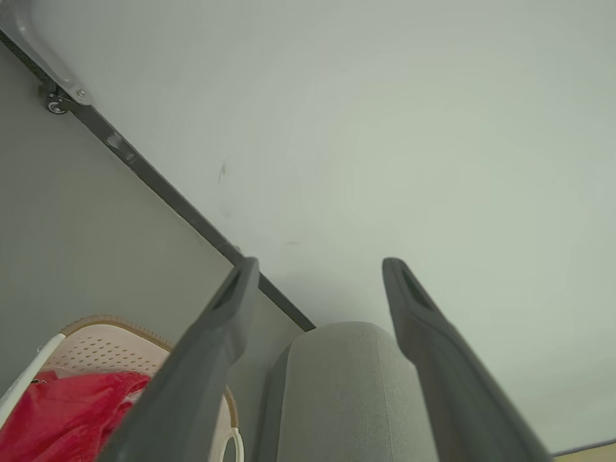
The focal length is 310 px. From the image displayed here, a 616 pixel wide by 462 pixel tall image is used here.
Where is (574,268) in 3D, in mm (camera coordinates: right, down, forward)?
(801, 111, 863)

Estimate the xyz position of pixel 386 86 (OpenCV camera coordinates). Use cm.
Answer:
(17.0, -31.2, 67.0)

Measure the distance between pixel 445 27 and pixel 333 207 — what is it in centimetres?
46.0

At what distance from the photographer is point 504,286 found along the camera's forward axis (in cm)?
92.2

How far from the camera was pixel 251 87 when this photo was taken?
69.5 centimetres

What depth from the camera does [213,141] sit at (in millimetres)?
764

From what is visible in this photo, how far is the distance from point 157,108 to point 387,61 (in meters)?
0.517

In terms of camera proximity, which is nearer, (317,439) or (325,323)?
(317,439)

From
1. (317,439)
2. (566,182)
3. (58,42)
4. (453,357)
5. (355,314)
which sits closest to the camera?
(453,357)

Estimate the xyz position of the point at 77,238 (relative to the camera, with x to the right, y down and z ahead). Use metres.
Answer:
(-0.437, 0.014, 0.601)

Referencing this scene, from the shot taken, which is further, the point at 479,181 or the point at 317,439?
the point at 479,181

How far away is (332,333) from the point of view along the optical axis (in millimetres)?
758

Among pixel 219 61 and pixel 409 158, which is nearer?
pixel 219 61

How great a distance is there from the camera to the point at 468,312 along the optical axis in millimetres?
994

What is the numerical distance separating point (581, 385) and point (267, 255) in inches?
55.85

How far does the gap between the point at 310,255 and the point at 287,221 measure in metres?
0.131

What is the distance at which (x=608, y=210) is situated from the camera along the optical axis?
75.5cm

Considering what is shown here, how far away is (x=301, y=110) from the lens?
71.3 cm

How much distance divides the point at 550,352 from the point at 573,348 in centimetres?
8.3

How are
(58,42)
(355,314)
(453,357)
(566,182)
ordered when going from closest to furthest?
(453,357)
(58,42)
(566,182)
(355,314)

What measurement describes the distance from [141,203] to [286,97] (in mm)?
432

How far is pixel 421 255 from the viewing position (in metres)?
0.889

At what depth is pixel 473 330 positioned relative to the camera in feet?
3.392
